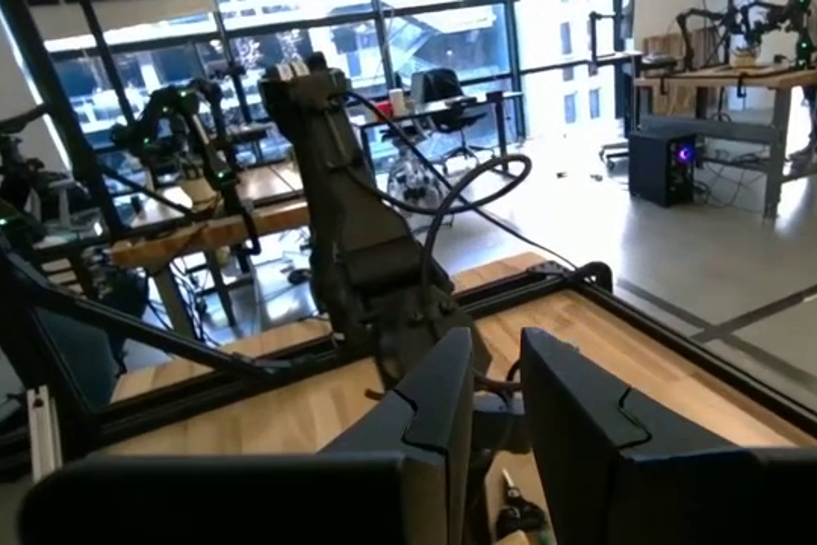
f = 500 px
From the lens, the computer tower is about 11 feet away.
